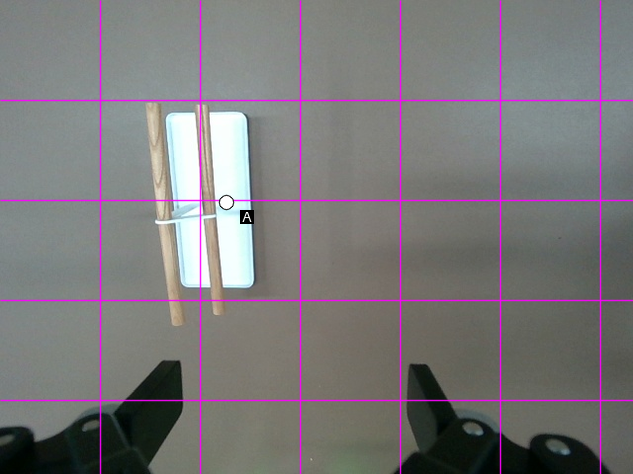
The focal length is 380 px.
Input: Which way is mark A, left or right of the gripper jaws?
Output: left
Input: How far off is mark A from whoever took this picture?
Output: ~521mm
